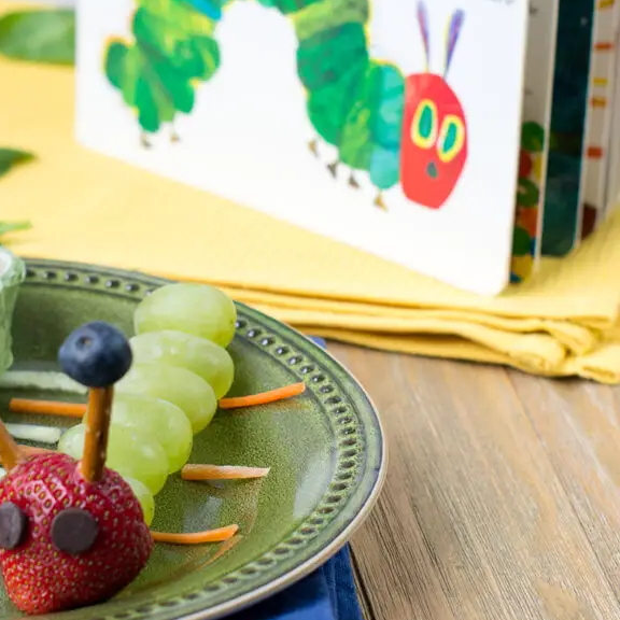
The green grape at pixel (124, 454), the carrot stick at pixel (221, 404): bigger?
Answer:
carrot stick
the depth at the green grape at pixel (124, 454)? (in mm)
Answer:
466
